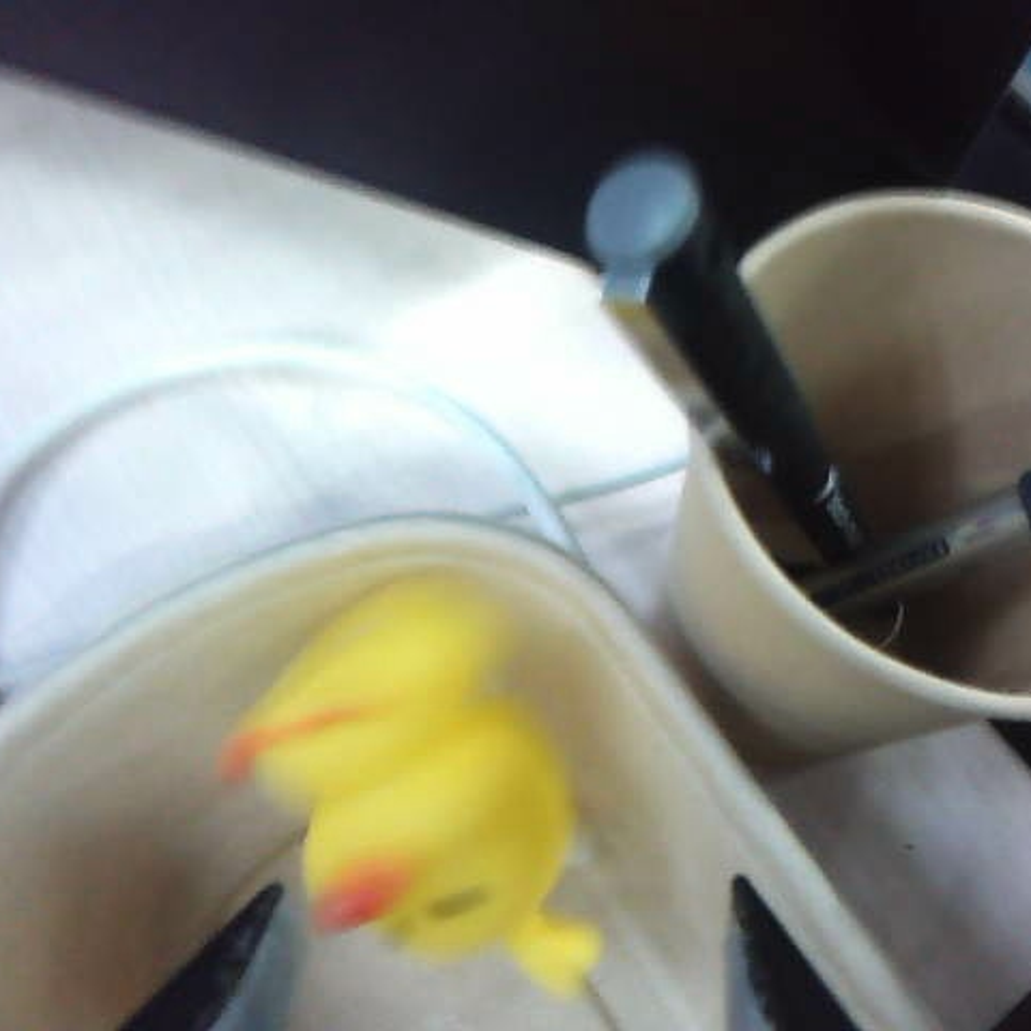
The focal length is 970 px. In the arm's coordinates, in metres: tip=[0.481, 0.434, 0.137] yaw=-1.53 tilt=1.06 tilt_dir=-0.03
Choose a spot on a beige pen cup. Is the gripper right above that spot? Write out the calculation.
Beige pen cup: pixel (944, 460)
Where the gripper would land: (504, 950)
Error right in the picture ~ 0.067 m
Error up in the picture ~ 0.074 m
Picture right, in the arm's axes = (cos(yaw), sin(yaw)) = (cos(-1.53), sin(-1.53)) = (0.041, -0.999)
Picture up, in the arm's axes = (-sin(yaw), cos(yaw)) = (0.999, 0.041)
Move = error right * picture right + error up * picture up = 0.067 * (0.041, -0.999) + 0.074 * (0.999, 0.041) = (0.077, -0.064) m
New position = tip + move = (0.481, 0.434) + (0.077, -0.064) = (0.558, 0.370) m
Distance to move = sqrt(0.077**2 + (-0.064)**2) = 0.100 m
Lined up (within 0.02 m)? 0.100 >= 0.02, so no
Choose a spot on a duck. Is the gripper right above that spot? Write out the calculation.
Duck: pixel (417, 785)
Where the gripper would land: (504, 950)
Error right in the picture ~ -0.015 m
Error up in the picture ~ 0.022 m
Picture right, in the arm's axes = (cos(yaw), sin(yaw)) = (cos(-1.53), sin(-1.53)) = (0.041, -0.999)
Picture up, in the arm's axes = (-sin(yaw), cos(yaw)) = (0.999, 0.041)
Move = error right * picture right + error up * picture up = -0.015 * (0.041, -0.999) + 0.022 * (0.999, 0.041) = (0.021, 0.016) m
New position = tip + move = (0.481, 0.434) + (0.021, 0.016) = (0.502, 0.450) m
Distance to move = sqrt(0.021**2 + 0.016**2) = 0.026 m
Lined up (within 0.02 m)? 0.026 >= 0.02, so no
